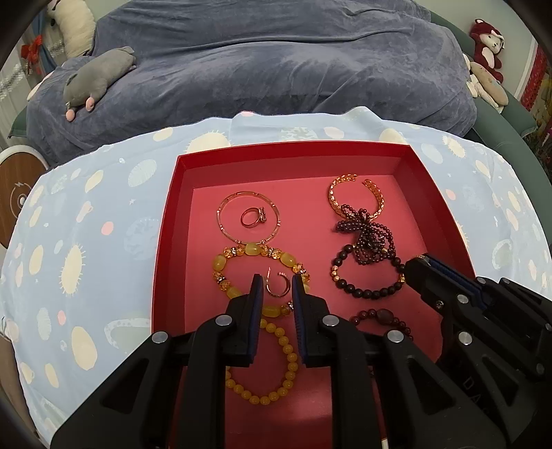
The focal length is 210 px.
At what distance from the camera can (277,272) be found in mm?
171

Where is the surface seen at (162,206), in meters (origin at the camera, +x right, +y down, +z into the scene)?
(-0.123, -0.020, 0.206)

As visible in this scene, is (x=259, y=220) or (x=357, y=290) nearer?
(x=357, y=290)

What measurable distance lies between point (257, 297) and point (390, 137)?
27.4 cm

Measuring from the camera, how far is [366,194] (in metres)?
0.21

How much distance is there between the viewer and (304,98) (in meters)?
0.62

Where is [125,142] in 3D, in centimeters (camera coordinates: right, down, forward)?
(-25.4, -13.8, 27.2)

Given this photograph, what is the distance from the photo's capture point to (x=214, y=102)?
1.944 feet

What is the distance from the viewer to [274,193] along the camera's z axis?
21.0cm

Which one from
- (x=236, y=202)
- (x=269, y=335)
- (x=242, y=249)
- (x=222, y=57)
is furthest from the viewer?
(x=222, y=57)

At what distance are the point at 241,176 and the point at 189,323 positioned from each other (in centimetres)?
14.6

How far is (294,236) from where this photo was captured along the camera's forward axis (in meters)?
0.19

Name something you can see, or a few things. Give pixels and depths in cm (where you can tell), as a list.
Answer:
- thin gold bangle (219, 210)
- small open gold ring (276, 287)
- chunky yellow bead bracelet (254, 249)
- grey plush (100, 78)
- red tray (169, 221): 15.0 cm
- gold cuff (332, 198): 20.0 cm

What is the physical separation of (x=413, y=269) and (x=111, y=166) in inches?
14.91

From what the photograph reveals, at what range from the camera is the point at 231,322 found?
0.08 m

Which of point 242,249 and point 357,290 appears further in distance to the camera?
point 242,249

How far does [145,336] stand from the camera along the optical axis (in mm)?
138

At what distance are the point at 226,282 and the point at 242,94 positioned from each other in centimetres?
63.5
